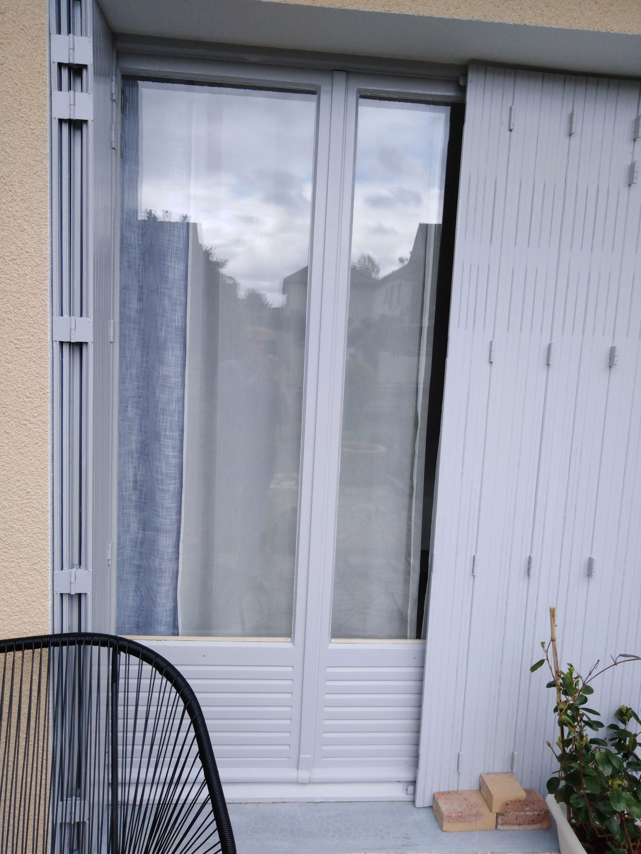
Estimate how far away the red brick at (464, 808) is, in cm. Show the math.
Edges: (435, 816), (495, 813)
Physical size ≈ 18.8 cm
Size in pixels = √((495 - 435)² + (816 - 813)²) = 60 px
Focal length ≈ 640 px
Distance = focal length × physical size / size in pixels = 640 × 18.8 / 60 = 200.5 cm
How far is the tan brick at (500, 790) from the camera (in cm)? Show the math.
Edges: (481, 774), (500, 811)
Physical size ≈ 13.0 cm
Size in pixels = √((500 - 481)² + (811 - 774)²) = 42 px
Distance = focal length × physical size / size in pixels = 640 × 13.0 / 42 = 198.1 cm
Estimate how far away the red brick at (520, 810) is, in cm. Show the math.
Edges: (496, 815), (551, 815)
Physical size ≈ 17.2 cm
Size in pixels = 551 - 496 = 55 px
Distance = focal length × physical size / size in pixels = 640 × 17.2 / 55 = 200.1 cm
